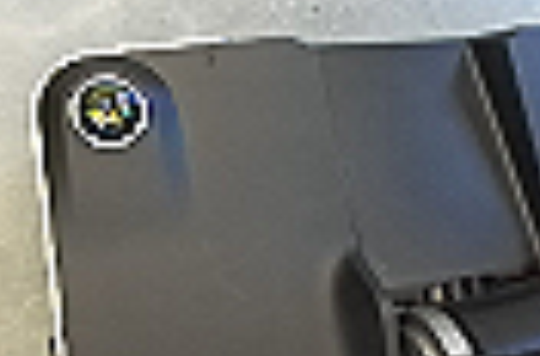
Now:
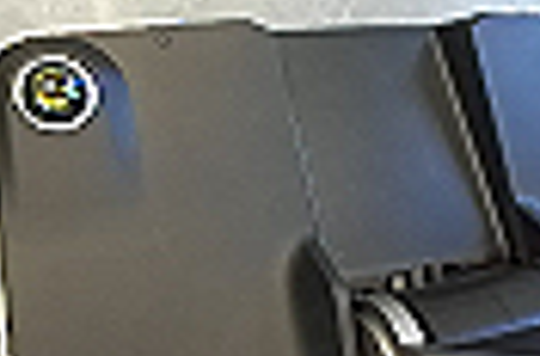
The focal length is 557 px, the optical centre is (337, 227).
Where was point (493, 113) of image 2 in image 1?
[530, 127]
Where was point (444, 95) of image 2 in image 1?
[481, 109]
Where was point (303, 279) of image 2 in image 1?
[347, 291]
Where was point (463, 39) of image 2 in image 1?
[500, 53]
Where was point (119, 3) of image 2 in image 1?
[157, 19]
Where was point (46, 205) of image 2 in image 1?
[100, 219]
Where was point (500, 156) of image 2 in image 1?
[537, 169]
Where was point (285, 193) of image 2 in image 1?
[328, 206]
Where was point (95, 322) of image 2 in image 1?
[146, 332]
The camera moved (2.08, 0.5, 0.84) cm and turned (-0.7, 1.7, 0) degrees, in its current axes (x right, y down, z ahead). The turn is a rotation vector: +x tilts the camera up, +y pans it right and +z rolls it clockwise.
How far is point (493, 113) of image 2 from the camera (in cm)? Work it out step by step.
In image 1: (530, 127)
Lens distortion: small
Corrected for the turn = (530, 127) rotated by (0.7, -1.7, 0) degrees = (512, 121)
Disparity in x = 512 - 493 = 19 px
Pixels from centre = 512 - 337 = 175 px
Depth = (focal length × move right - pixels from centre × move ahead) / disparity = (557 × 2.08 - 175 × 0.84) / 19 = (1158.56 - 147) / 19 = 1011.56 / 19 = 53.2 cm
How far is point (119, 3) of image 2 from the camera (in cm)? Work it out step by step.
In image 1: (157, 19)
Lens distortion: small
Corrected for the turn = (157, 19) rotated by (0.7, -1.7, 0) degrees = (138, 9)
Disparity in x = 138 - 119 = 19 px
Pixels from centre = 138 - 337 = -199 px
Depth = (focal length × move right - pixels from centre × move ahead) / disparity = (557 × 2.08 - (-199) × 0.84) / 19 = (1158.56 - (-167.16)) / 19 = 1325.72 / 19 = 69.8 cm
